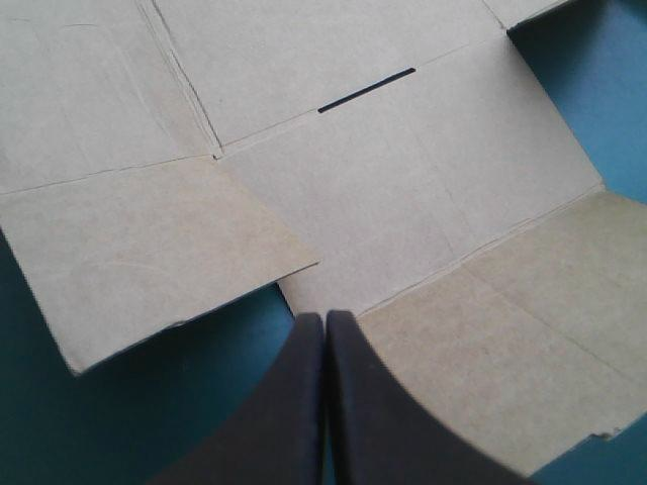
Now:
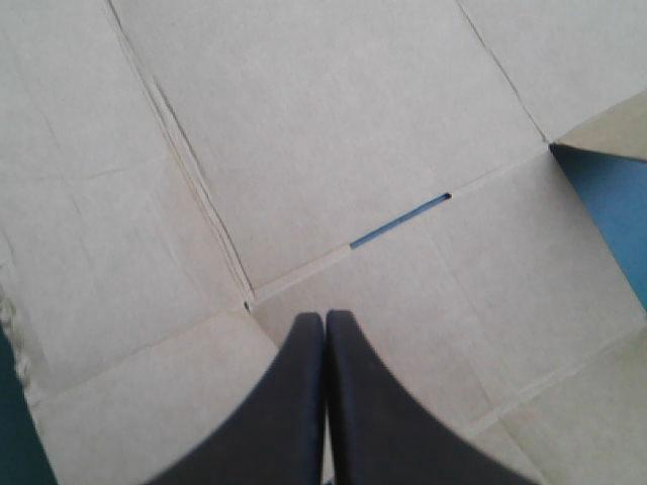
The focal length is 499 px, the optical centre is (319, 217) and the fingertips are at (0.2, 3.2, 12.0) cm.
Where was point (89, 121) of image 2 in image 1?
out of view
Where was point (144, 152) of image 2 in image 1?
[117, 14]
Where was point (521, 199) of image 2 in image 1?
[481, 75]
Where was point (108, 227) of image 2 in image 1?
[78, 70]
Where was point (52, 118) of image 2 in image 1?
out of view
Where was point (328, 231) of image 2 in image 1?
[296, 98]
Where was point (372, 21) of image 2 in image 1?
out of view
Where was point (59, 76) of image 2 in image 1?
out of view
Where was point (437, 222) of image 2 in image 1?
[402, 92]
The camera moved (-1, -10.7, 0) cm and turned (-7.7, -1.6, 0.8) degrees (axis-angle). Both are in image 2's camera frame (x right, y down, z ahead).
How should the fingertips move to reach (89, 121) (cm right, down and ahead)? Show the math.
Match in image 1: out of view, so can't triangulate
Depth by eye ≈ 25.3 cm
Right of the camera ≈ -11.5 cm
Down from the camera ≈ -4.8 cm
From the fingertips = (right, down, depth) - fingertips = (-11.5, -4.8, 25.3) - (0.2, 3.2, 12.0) = (-11.7, -8.0, 13.3) cm
Is that point where the fingertips would close? no
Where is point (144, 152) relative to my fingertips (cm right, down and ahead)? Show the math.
Match in image 1: (117, 14)
Lens distortion: small
Corrected for the turn = (117, 14) rotated by (7.7, 1.6, -0.8) degrees = (117, -63)
Parallax in y = -63 - 152 = -215 px
Pixels from centre = -63 - 217 = -280 px
Depth = (focal length * move down - pixels from centre * move ahead) / parallax = (499 * (-10.7) - (-280) * 0) / (-215) = (-5339.3 - 0) / (-215) = -5339.3 / (-215) = 24.8 cm
Right of the camera = (x - centre x) * depth / focal length = (144 - 319) * 24.8 / 499 = -8.7 cm
Down from the camera = (y - centre y) * depth / focal length = (152 - 217) * 24.8 / 499 = -3.2 cm
From the fingertips = (right, down, depth) - fingertips = (-8.7, -3.2, 24.8) - (0.2, 3.2, 12.0) = (-8.9, -6.4, 12.8) cm
Is that point where the fingertips would close? no
